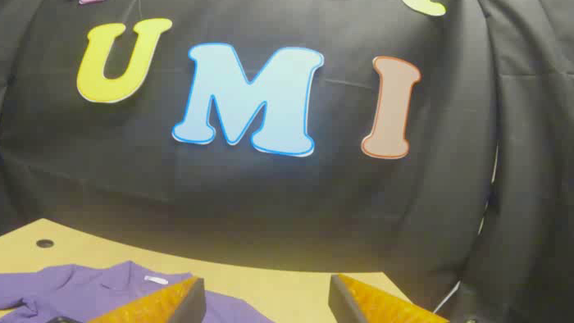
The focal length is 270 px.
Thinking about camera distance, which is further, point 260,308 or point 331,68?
point 331,68

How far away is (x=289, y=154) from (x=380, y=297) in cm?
50.6

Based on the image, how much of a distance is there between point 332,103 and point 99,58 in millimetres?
680

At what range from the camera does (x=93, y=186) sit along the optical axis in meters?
0.59

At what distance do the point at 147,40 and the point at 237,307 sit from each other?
0.78 meters

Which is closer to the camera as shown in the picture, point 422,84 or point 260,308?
point 260,308

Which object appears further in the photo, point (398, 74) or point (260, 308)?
point (398, 74)

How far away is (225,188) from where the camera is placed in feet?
2.02

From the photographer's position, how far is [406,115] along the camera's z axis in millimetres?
627

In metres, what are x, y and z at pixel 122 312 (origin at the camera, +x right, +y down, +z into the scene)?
(-0.071, 0.076, 0.080)

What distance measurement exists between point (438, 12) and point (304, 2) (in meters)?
0.44

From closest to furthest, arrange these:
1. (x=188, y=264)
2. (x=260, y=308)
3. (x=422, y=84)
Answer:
1. (x=260, y=308)
2. (x=188, y=264)
3. (x=422, y=84)

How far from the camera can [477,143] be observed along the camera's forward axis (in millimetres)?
609

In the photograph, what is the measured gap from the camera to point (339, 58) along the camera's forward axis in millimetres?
604

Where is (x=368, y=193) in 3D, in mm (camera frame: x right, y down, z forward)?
(212, 91, 652)

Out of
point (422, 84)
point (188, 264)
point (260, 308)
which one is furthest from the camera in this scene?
point (422, 84)

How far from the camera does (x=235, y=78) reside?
0.59m

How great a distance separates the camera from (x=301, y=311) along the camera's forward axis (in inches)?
17.93

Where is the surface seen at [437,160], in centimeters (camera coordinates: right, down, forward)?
(41.6, -0.6, 64.2)

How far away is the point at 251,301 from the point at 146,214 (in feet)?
1.22

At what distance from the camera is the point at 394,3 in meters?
0.60

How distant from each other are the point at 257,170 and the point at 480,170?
0.63 m

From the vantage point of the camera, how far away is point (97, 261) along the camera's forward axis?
0.46 metres
